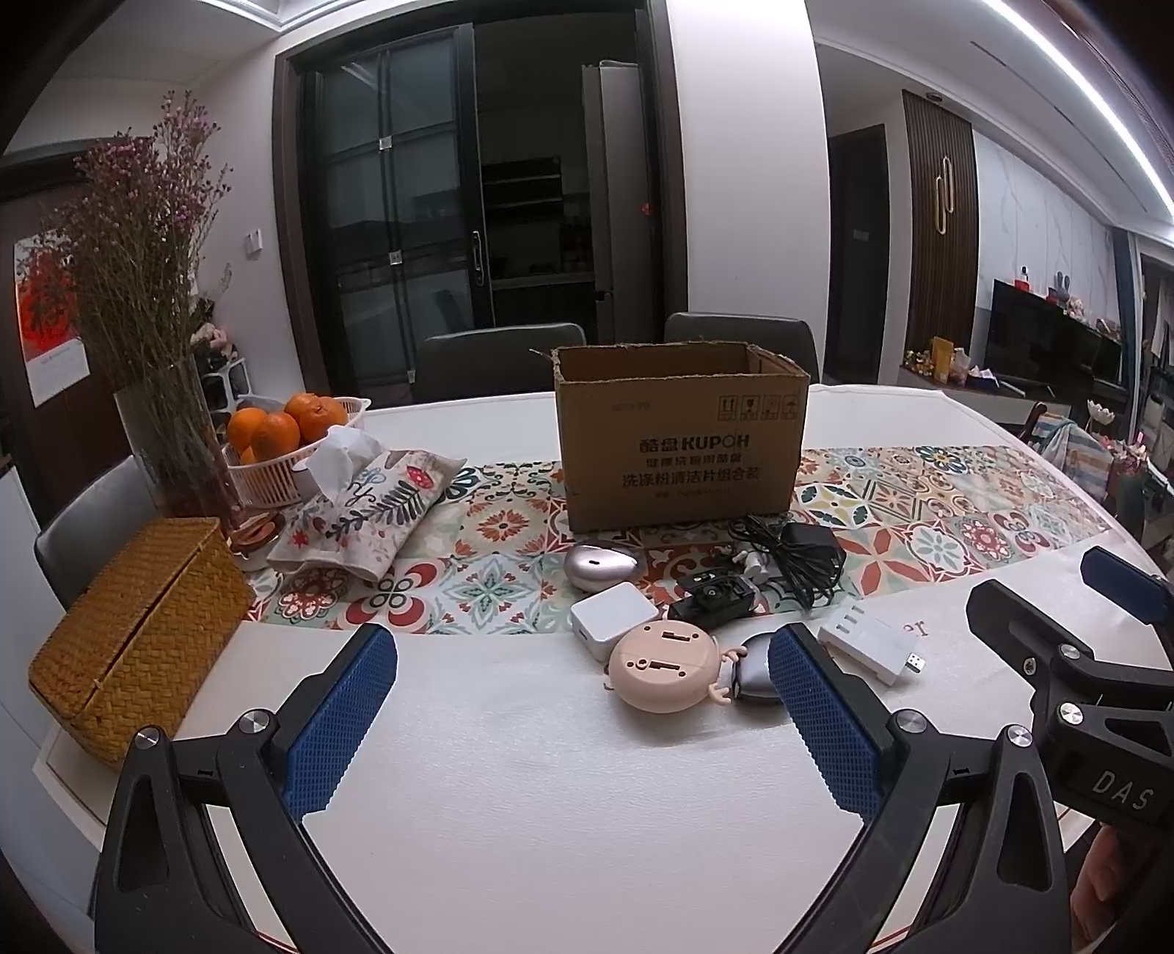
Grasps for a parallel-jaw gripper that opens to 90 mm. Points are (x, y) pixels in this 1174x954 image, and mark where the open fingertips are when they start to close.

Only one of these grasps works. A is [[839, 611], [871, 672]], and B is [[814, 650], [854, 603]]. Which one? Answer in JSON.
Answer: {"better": "B", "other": "finger_hits_object"}

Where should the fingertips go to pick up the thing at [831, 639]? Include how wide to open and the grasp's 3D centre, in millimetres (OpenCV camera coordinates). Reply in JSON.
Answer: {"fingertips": [[842, 682], [882, 616]], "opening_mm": 84, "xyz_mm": [214, 112, 279]}

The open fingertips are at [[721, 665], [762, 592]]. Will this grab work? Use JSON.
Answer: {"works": false, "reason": "misses"}

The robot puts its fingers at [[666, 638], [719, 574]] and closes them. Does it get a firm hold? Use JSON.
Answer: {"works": true}

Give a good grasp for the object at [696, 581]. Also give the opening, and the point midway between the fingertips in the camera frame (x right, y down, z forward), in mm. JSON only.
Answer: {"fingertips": [[674, 590], [700, 633]], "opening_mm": 46, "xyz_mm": [76, 81, 315]}

